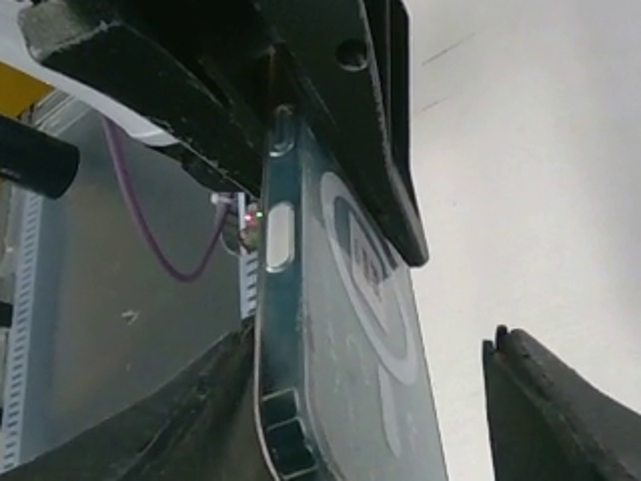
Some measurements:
distance from camera to the surface at (505, 371) = 12.6 centimetres
farther object (the surface at (269, 395) | the surface at (553, 117)) = the surface at (553, 117)
distance from camera to the surface at (619, 179) = 46.0 centimetres
the surface at (497, 255) distance from viewpoint = 50.3 centimetres
viewer distance to the surface at (465, 105) = 56.3 centimetres
the surface at (469, 109) distance from lens = 55.9 centimetres
the surface at (497, 255) to the surface at (269, 395) straight line = 39.9 centimetres
